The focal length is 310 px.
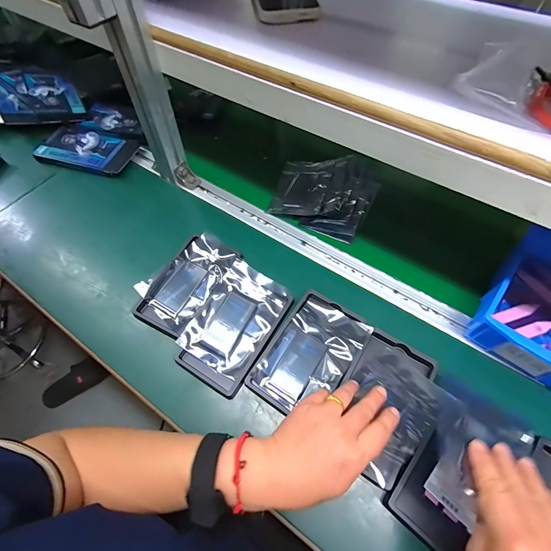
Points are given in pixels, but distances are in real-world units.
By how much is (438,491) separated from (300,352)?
203 millimetres

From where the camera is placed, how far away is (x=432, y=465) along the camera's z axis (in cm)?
33.6

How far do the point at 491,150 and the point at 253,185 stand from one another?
0.554 metres

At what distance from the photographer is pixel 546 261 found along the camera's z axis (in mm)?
465

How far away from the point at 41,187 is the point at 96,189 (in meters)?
0.102

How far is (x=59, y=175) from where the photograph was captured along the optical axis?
1.838ft

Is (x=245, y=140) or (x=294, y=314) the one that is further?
(x=245, y=140)

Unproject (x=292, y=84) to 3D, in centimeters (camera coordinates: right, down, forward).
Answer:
(1.8, -20.6, 33.7)

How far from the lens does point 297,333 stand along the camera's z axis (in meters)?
0.413

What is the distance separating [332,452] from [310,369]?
0.127m

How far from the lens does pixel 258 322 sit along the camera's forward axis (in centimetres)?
41.9

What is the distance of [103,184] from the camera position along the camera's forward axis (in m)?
0.548

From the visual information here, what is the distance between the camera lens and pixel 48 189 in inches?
21.35

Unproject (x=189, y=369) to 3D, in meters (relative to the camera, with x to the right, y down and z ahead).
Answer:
(-0.112, 0.122, 0.391)

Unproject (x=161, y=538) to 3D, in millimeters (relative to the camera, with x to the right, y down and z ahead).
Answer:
(-91, 209, 238)

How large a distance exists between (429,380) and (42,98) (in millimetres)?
849

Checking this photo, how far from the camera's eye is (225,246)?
48.0 cm

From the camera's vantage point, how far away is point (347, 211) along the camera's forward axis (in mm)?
496

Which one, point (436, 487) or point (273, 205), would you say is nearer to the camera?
point (436, 487)

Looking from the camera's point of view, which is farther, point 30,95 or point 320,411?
point 30,95

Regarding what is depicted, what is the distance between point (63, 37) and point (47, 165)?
39.1cm

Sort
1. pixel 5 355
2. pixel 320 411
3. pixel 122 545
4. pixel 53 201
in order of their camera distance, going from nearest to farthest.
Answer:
pixel 122 545 < pixel 320 411 < pixel 53 201 < pixel 5 355

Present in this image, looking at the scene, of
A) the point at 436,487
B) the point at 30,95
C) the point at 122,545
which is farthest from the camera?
the point at 30,95
